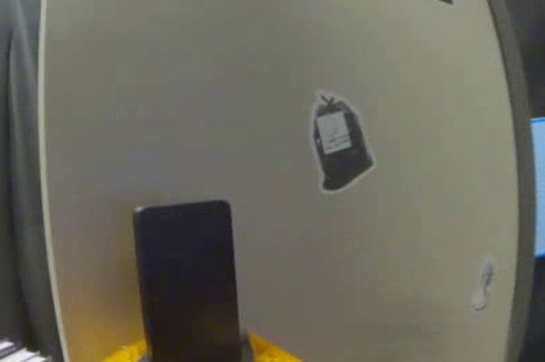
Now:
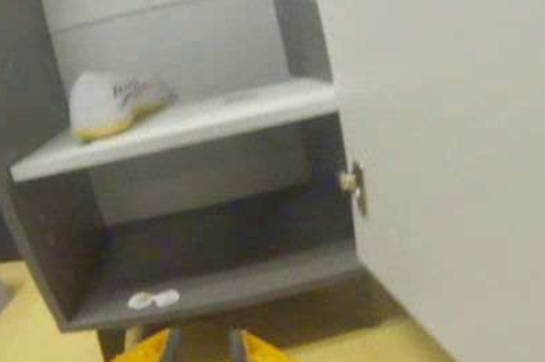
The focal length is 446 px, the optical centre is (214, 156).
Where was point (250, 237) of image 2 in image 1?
out of view
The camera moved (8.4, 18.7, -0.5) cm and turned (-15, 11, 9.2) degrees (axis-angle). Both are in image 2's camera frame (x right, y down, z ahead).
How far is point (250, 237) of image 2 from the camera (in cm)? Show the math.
Match in image 1: out of view, so can't triangulate
Depth by eye ≈ 58.8 cm
